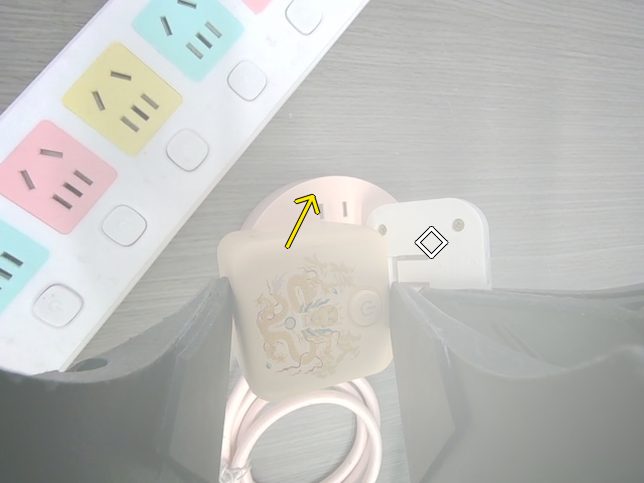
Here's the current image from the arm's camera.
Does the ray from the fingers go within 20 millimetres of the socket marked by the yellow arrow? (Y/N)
Y
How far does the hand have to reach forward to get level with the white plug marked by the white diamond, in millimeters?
Close to 34 millimetres.
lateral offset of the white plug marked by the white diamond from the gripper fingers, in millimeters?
That's 53 millimetres to the right.
